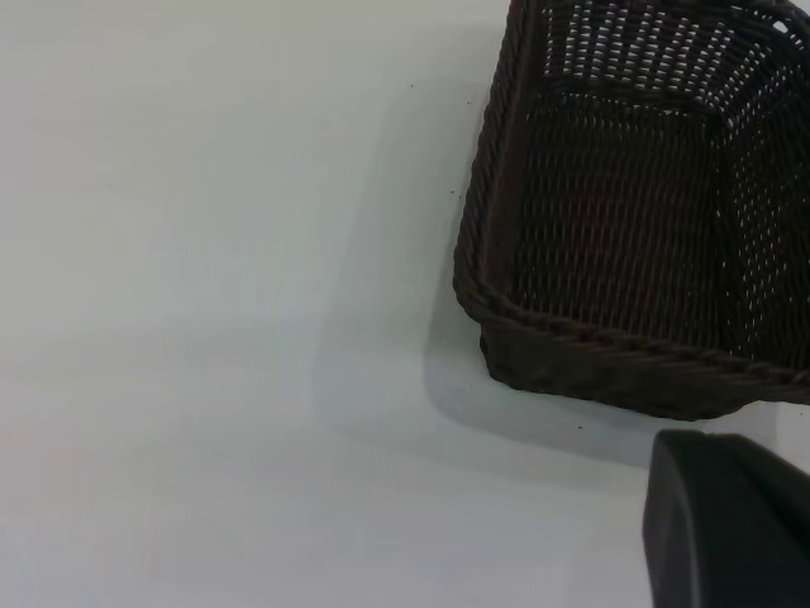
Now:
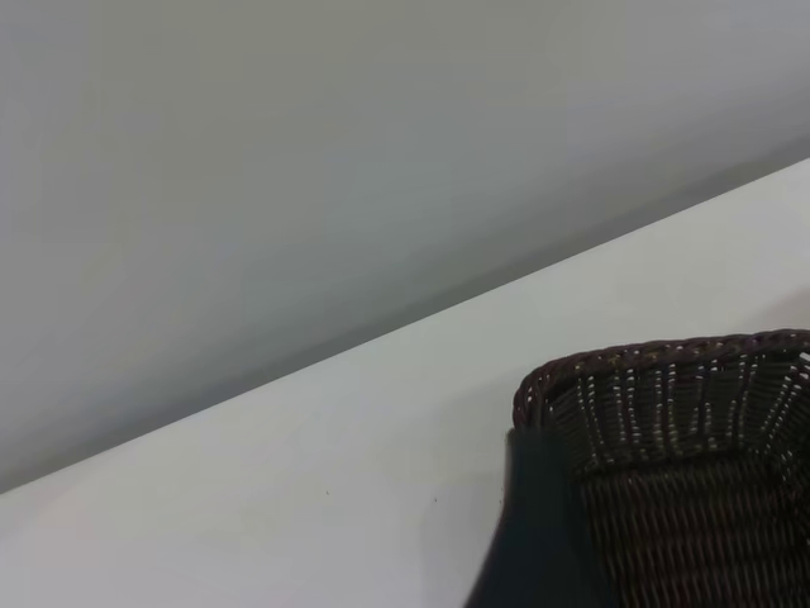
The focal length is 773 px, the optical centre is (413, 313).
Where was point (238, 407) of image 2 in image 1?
out of view
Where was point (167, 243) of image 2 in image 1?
out of view
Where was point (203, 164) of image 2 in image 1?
out of view
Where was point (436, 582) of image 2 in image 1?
[387, 138]
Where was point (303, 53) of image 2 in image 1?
out of view
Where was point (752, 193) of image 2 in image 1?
out of view
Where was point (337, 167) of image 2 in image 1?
out of view
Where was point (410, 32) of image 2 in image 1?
out of view
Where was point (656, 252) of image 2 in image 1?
out of view
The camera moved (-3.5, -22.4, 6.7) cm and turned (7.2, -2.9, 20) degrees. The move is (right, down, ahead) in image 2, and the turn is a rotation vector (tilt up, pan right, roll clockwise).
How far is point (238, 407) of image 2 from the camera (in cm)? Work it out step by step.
Match in image 1: out of view, so can't triangulate
Depth by eye ≈ 63.4 cm
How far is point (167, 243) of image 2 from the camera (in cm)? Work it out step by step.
Match in image 1: out of view, so can't triangulate
Depth by eye ≈ 57.4 cm
